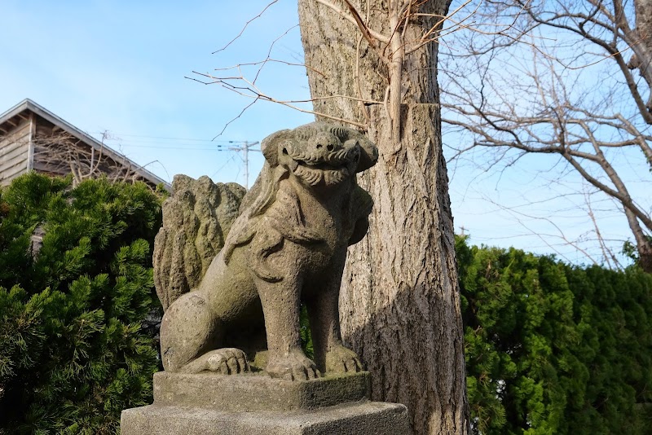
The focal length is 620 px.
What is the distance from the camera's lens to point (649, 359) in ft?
23.7

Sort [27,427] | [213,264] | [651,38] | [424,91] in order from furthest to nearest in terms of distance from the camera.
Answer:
[651,38] > [424,91] > [27,427] > [213,264]

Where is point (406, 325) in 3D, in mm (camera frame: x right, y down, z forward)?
(472, 635, 3660)

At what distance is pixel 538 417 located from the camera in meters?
5.31

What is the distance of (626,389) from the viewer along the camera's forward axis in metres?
6.66

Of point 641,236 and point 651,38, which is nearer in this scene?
point 651,38

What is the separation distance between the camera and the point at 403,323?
367 cm

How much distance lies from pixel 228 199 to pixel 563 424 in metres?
4.33

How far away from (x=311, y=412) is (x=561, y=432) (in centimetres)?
433

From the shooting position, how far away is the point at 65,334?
350 cm

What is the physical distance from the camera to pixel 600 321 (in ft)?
21.2

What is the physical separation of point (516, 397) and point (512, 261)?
1.17m

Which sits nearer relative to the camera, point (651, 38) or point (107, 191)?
point (107, 191)

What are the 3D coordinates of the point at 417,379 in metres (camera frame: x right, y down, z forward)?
(0.54, 0.94, 3.64)

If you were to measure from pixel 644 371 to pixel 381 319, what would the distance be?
15.7ft

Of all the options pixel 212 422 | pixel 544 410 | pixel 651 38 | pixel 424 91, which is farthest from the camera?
pixel 651 38

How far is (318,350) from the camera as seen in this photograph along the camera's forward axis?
7.77 ft

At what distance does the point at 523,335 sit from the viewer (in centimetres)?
545

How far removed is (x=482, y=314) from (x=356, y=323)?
163 cm

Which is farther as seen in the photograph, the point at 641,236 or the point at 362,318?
the point at 641,236

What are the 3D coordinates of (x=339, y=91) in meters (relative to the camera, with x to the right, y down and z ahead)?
(0.09, -0.87, 4.31)

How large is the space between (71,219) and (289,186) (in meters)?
2.12

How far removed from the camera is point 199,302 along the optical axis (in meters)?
2.44
